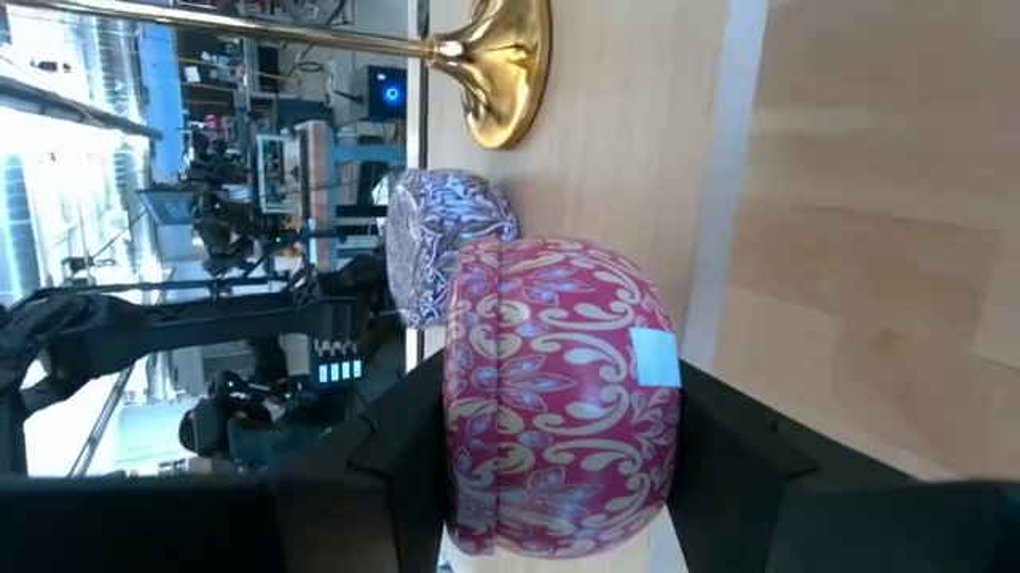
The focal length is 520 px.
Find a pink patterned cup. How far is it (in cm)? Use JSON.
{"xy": [558, 398], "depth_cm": 7.6}
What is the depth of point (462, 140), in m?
0.239
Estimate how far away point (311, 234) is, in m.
1.796
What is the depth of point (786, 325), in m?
0.260
